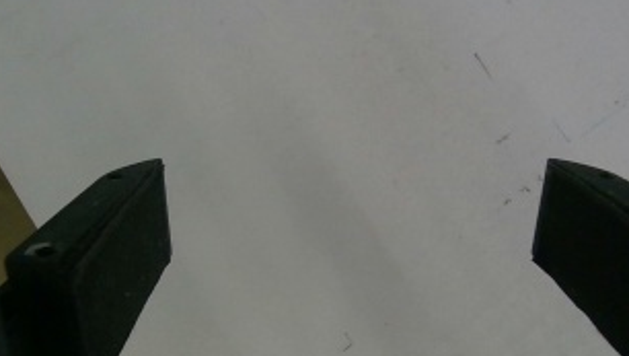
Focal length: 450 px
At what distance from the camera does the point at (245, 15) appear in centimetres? Around 23.1 cm.
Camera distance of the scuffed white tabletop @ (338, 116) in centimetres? Around 22.8 cm.
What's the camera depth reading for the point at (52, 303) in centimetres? Around 6.2 cm.
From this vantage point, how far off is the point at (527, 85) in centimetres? Around 22.8 cm.
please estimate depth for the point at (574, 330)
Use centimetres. Around 22.2 cm.
